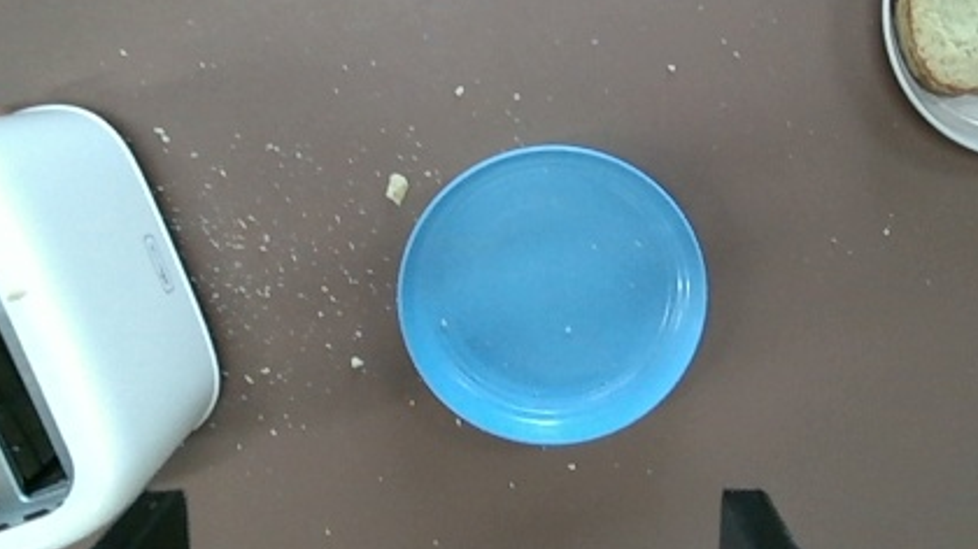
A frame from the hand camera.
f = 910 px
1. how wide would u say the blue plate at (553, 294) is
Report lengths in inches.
Maybe 7.8 in.
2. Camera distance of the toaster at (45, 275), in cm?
Depth: 43.6 cm.
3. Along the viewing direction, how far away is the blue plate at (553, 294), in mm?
592 mm, roughly.
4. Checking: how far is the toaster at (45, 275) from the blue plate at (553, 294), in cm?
Just about 29.9 cm.
